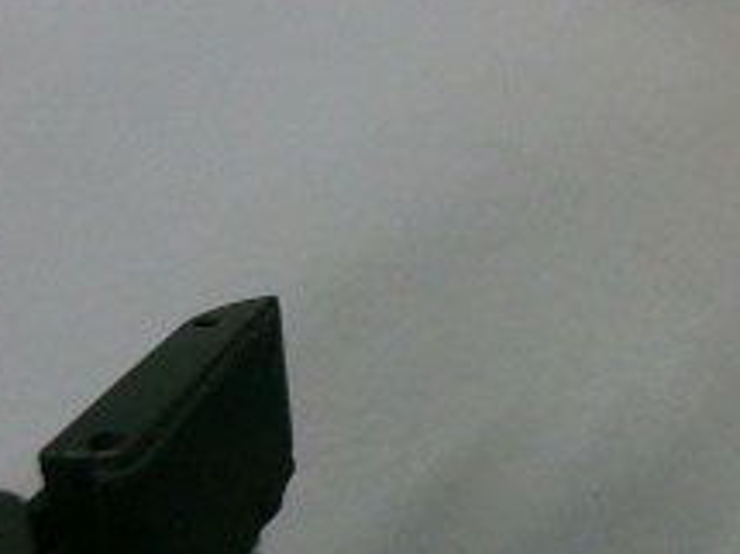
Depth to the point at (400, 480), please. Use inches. Maybe 5.3 in.
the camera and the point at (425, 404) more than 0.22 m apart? no
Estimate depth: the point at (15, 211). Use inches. I'd estimate 7.5 in.
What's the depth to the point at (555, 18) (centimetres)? 18.7 cm, roughly.
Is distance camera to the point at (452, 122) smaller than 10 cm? no
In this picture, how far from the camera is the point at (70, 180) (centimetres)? Somewhere near 19.2 cm.
